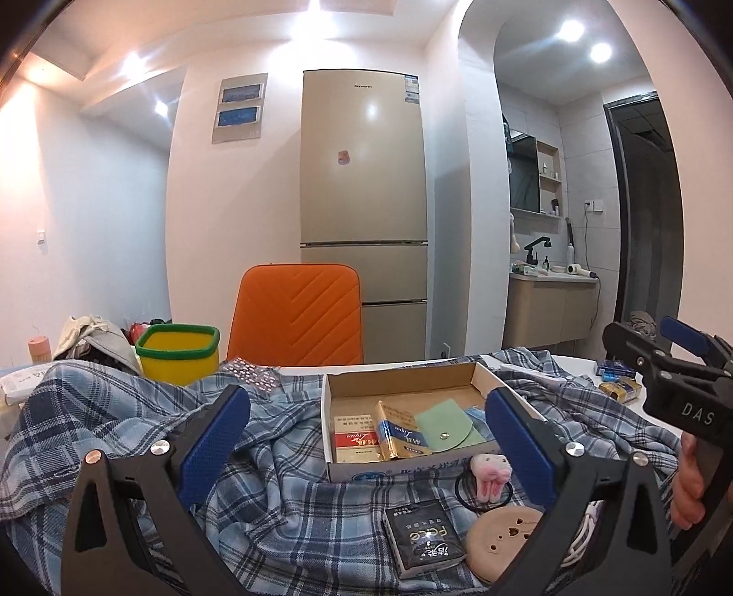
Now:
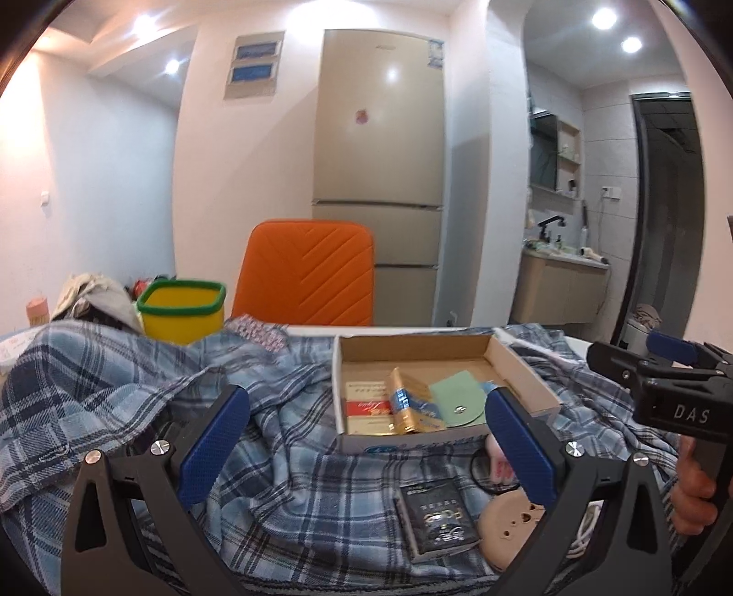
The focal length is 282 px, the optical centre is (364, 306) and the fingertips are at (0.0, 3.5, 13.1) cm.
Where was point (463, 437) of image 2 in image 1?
[448, 460]
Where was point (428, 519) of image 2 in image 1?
[414, 537]
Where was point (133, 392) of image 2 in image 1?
[136, 424]
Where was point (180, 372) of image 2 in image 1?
[179, 410]
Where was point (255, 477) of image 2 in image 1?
[251, 505]
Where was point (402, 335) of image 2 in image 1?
[389, 370]
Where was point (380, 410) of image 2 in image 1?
[367, 441]
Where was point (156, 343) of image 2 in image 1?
[156, 383]
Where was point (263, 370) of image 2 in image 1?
[257, 408]
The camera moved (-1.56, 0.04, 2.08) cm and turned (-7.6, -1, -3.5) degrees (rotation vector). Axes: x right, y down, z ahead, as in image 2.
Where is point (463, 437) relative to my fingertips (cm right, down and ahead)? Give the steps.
Same point in image 1: (448, 460)
Lens distortion: too large to triangulate
Depth ≈ 22.4 cm
Right of the camera ≈ 8.9 cm
Down from the camera ≈ 11.8 cm
Offset = (right, down, depth) - fingertips = (8.9, 11.8, 22.4) - (0.0, 3.5, 13.1) = (8.9, 8.3, 9.3) cm
If I closed now, would that point be between the fingertips? no
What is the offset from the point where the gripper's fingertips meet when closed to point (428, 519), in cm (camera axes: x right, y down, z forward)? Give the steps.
Same point in image 1: (414, 537)
Lens distortion: too large to triangulate
Depth ≈ 15.1 cm
Right of the camera ≈ 4.4 cm
Down from the camera ≈ 14.9 cm
Offset = (right, down, depth) - fingertips = (4.4, 14.9, 15.1) - (0.0, 3.5, 13.1) = (4.4, 11.4, 2.0) cm
If I closed now, would that point be between the fingertips? no
